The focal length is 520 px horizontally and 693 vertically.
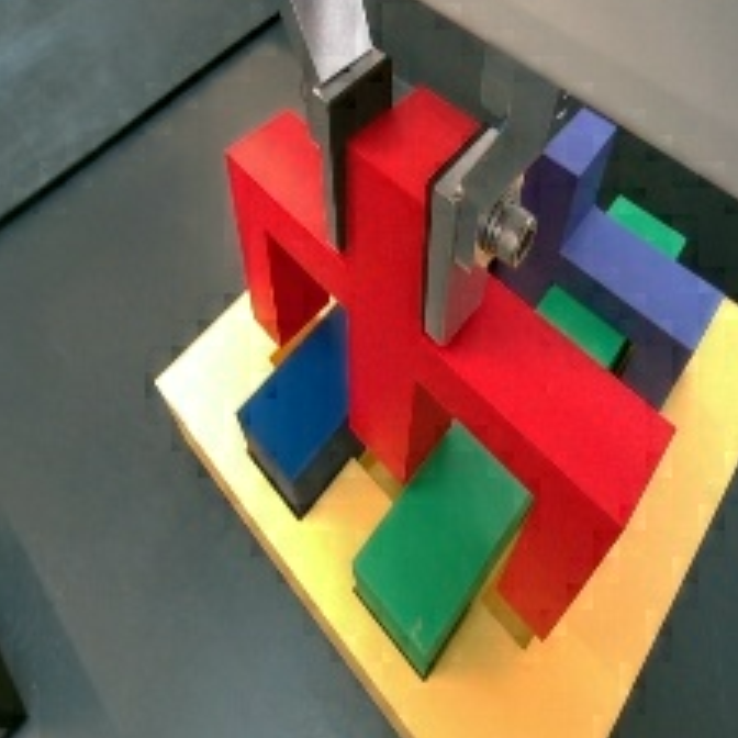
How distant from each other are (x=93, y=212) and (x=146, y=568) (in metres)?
0.231

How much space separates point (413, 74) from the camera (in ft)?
1.511

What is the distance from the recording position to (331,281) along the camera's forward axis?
0.547ft

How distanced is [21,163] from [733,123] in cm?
47.2

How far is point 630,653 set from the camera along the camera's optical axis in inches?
7.76

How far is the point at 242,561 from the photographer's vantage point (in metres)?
0.277

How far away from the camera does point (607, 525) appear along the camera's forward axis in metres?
0.121

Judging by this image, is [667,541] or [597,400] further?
[667,541]

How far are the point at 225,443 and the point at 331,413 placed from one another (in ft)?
0.200

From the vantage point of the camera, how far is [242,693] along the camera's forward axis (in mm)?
249

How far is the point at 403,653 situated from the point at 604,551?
0.102 m

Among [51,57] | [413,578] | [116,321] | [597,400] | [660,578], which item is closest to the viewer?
[597,400]

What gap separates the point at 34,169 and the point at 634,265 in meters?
0.428

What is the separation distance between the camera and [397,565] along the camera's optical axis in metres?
0.191

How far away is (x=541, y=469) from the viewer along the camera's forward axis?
0.130 m

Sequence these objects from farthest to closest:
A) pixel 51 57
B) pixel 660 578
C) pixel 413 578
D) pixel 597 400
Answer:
pixel 51 57 > pixel 660 578 > pixel 413 578 > pixel 597 400

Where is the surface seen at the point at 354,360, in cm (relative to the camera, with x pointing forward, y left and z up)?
(18.0, 0.5, 0.2)

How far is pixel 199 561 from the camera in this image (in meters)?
0.279

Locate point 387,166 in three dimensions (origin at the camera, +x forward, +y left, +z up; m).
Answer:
(0.126, -0.004, 0.037)

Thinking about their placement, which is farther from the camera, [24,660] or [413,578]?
[24,660]

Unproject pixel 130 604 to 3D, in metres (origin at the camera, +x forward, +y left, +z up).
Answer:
(0.271, 0.126, -0.094)

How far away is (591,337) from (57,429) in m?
0.309

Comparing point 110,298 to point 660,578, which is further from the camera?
point 110,298
